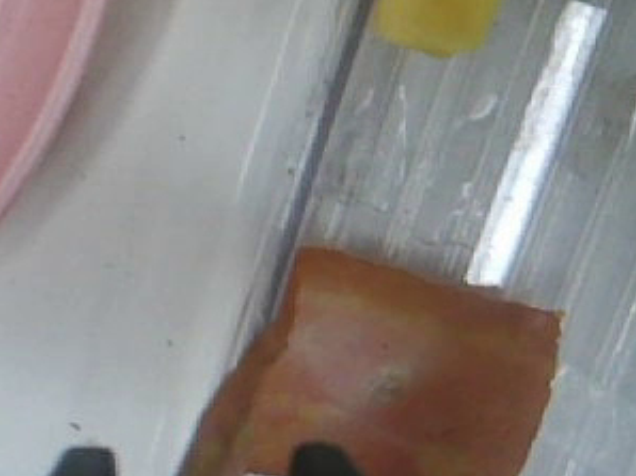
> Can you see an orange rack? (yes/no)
no
> Locate a brown-red toy bacon strip with one point.
<417, 395>
> Looking at this photo, what's the depth of point <570, 205>? Use a full sentence.
From the lens, point <570, 205> is about 193 millimeters away.
> Say the depth of point <308, 263>. Use a full sentence.
Relative to the camera, point <308, 263> sits at a depth of 182 millimeters.
